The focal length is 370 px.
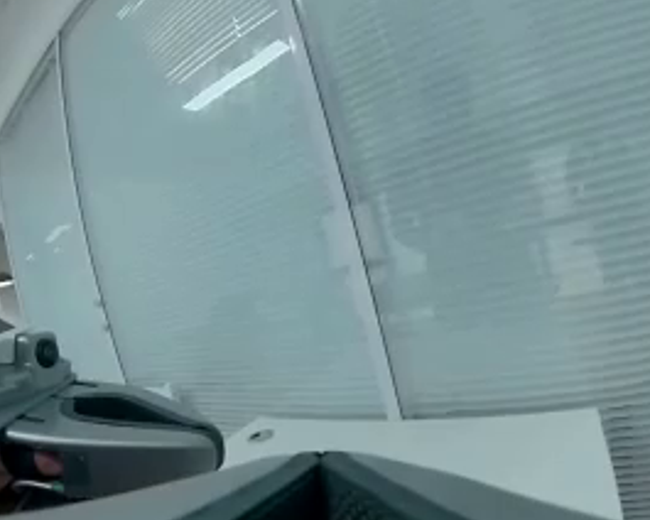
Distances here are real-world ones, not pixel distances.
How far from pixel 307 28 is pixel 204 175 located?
1.400 feet

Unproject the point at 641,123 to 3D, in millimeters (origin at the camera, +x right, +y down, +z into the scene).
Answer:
(496, -215, 459)

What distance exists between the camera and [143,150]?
1.009m

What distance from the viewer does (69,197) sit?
126.4cm

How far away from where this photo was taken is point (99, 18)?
3.514ft

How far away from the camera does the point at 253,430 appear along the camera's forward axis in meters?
0.812

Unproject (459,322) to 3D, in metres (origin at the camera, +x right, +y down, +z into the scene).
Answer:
(0.248, 0.115, 0.656)

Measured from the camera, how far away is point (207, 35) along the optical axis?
2.758ft

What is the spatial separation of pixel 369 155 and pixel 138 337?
3.106 feet

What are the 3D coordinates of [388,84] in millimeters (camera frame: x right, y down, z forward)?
(119, -330, 656)

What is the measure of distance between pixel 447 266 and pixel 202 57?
77.7 cm

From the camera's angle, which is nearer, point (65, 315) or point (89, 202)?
point (89, 202)

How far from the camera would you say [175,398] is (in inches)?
42.61

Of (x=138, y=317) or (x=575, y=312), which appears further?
(x=138, y=317)

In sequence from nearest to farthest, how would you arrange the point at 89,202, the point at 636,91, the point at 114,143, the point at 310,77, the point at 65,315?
the point at 636,91, the point at 310,77, the point at 114,143, the point at 89,202, the point at 65,315

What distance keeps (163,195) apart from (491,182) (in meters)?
0.835

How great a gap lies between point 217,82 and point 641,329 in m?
1.021

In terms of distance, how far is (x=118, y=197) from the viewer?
1096 millimetres

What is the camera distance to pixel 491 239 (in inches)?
23.95

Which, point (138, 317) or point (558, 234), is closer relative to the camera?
point (558, 234)

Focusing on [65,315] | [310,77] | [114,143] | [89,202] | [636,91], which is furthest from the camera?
[65,315]

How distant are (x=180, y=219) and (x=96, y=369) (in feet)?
2.768

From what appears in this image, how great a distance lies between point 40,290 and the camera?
153.7cm
